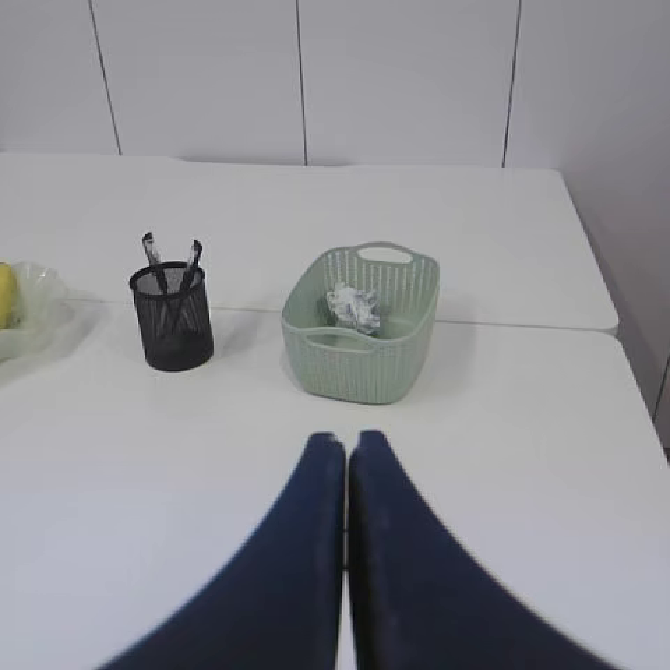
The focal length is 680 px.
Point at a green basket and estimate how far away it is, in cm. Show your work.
Pixel: (341, 363)
Edges: (285, 306), (430, 333)
Size in the image = √((430 - 285)² + (333 - 306)²) = 147 px
True size ≈ 16.1 cm
Distance from the camera = focal length · true size / size in the image = 680 · 16.1 / 147 = 74.5 cm
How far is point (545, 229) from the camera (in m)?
1.09
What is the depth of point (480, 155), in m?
1.35
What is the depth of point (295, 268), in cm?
100.3
